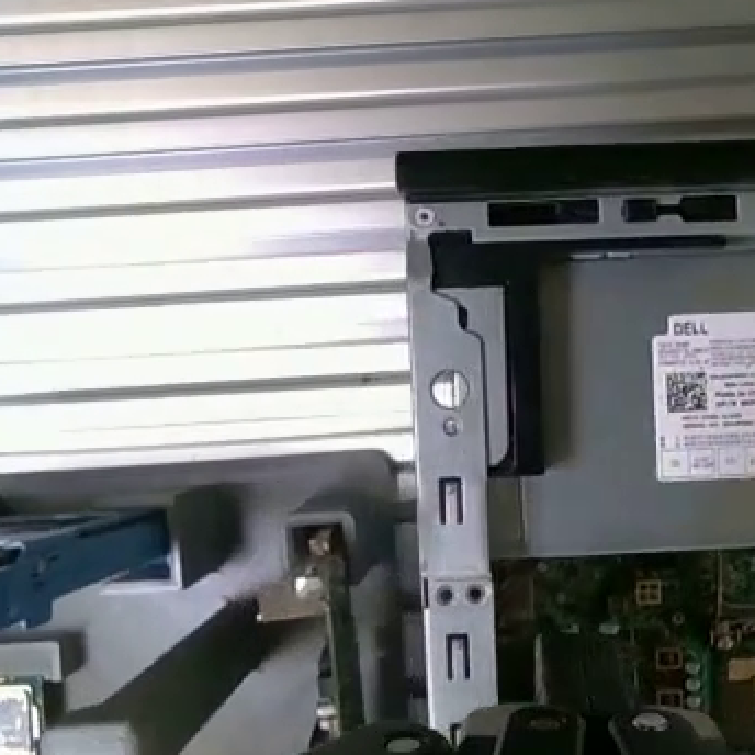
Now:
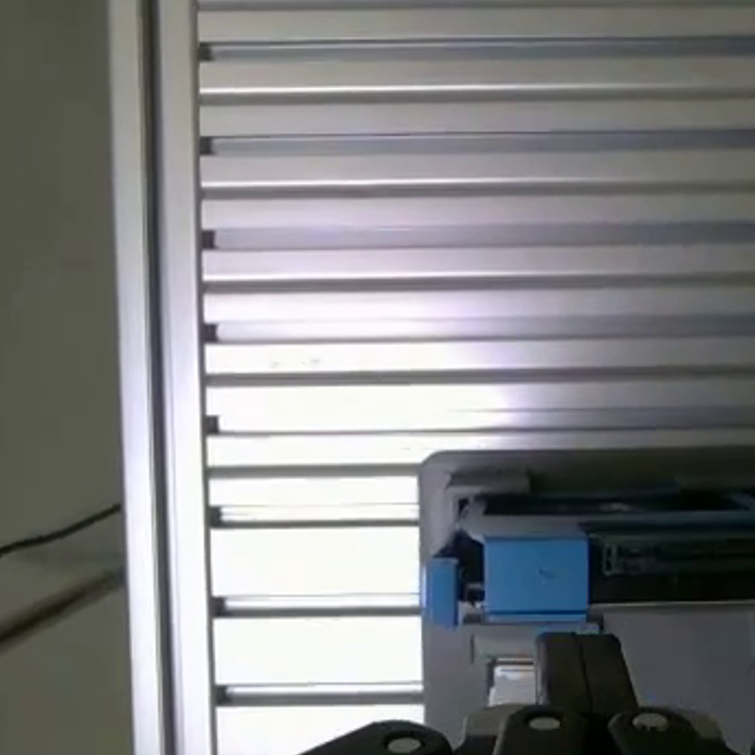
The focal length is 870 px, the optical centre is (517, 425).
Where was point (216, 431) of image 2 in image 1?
out of view
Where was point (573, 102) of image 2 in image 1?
[25, 125]
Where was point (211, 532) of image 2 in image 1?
out of view
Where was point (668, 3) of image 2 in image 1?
[112, 22]
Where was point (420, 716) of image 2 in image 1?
out of view
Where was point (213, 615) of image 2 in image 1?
out of view
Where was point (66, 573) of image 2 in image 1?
out of view
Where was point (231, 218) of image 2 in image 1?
out of view
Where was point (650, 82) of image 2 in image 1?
[99, 102]
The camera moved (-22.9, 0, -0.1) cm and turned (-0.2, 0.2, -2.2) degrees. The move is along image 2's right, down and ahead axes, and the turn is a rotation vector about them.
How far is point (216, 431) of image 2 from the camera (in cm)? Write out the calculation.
Match in image 1: out of view, so can't triangulate
Estimated depth ≈ 37.5 cm
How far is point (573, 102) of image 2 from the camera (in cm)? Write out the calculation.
Match in image 1: (25, 125)
Lens distortion: small
With the camera's turn undone = (25, 125) rotated by (0.2, -0.2, 2.2) degrees = (32, 102)
Shift in x = 32 - 573 = -541 px
Pixels from centre = 32 - 517 = -485 px
Depth = (focal length × move right - pixels from centre × move ahead) / shift = (870 × (-22.9) - (-485) × (-0.1)) / (-541) = (-19923 - 48.5) / (-541) = -19971.5 / (-541) = 36.9 cm
